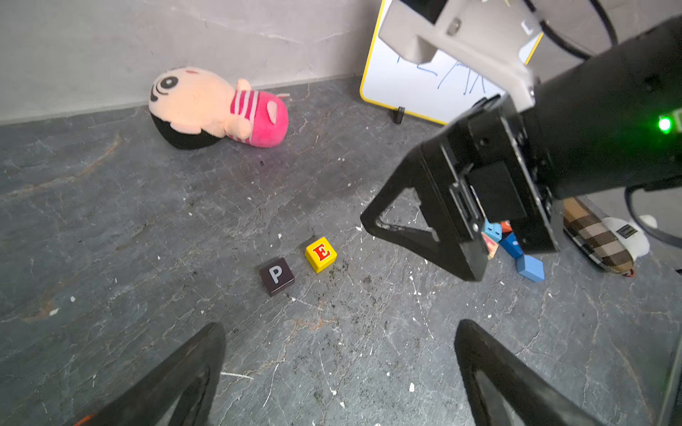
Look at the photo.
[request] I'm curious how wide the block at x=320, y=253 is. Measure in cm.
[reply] 3.2
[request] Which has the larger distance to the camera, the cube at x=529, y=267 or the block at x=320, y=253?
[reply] cube
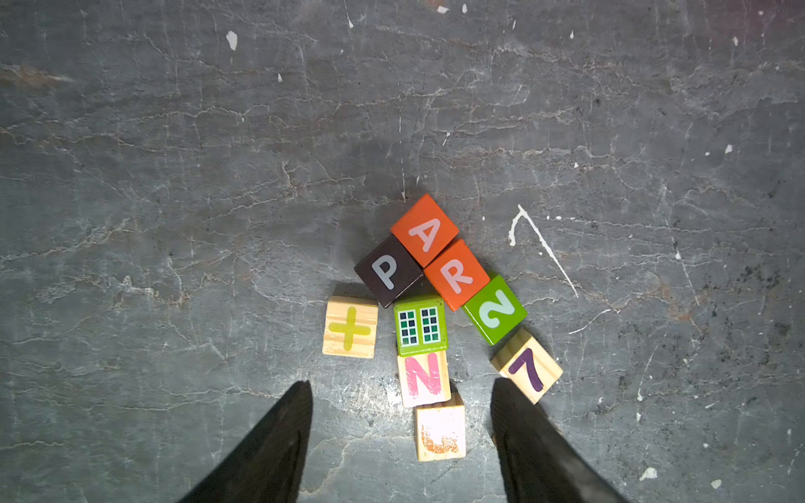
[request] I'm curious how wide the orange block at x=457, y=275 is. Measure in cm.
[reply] 2.9
